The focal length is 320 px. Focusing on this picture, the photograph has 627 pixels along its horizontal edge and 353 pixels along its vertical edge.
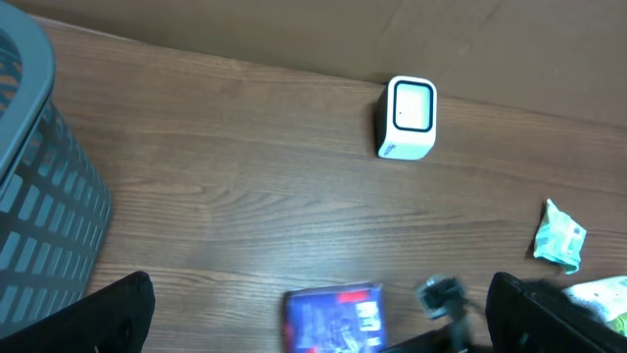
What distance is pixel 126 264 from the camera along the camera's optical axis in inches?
16.80

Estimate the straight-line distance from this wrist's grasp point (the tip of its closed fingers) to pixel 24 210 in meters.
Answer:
0.272

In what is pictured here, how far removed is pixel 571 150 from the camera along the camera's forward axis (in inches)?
26.67

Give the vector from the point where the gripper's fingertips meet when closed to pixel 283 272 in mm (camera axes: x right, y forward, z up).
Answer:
(-46, 370, -105)

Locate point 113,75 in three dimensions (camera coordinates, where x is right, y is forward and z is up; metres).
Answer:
(-0.338, 0.526, 0.171)

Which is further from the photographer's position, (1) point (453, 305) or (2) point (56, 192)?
(1) point (453, 305)

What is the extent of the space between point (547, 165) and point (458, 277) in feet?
1.089

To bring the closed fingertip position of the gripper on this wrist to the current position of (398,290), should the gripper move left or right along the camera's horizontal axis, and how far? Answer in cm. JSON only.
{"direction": "right", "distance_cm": 12.8}

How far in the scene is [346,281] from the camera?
0.479m

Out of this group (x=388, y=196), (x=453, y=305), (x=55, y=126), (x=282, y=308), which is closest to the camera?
(x=55, y=126)

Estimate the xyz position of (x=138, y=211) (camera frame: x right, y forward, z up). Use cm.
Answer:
(-25.5, 45.5, -4.9)

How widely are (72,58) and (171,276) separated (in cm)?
40.2

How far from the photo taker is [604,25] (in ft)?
1.618

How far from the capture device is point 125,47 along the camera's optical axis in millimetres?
550

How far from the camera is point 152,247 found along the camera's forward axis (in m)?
0.441

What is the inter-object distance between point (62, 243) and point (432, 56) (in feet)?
1.961

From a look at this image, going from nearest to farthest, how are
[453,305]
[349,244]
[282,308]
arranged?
[453,305] < [282,308] < [349,244]

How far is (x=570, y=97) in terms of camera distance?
64.6 centimetres

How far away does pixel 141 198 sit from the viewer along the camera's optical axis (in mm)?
462

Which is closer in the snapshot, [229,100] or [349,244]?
[349,244]

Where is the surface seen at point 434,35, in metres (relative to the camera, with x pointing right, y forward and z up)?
(0.198, 0.527, 0.236)

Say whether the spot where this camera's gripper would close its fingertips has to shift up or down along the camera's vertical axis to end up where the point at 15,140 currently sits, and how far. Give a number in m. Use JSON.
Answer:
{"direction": "up", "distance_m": 0.057}

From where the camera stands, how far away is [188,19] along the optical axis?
0.527 m

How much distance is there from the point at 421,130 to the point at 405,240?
18.4cm

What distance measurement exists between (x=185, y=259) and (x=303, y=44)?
1.316 ft

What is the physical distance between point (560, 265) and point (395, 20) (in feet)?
1.700

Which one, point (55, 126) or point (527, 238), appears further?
point (527, 238)
